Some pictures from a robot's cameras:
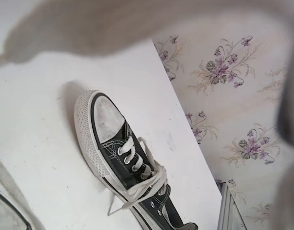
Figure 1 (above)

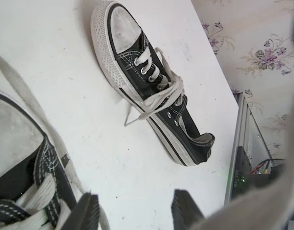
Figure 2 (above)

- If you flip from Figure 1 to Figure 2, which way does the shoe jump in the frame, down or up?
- Up.
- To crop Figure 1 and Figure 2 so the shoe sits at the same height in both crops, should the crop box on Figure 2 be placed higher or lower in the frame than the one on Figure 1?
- Higher.
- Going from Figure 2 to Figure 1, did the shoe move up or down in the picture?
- Down.
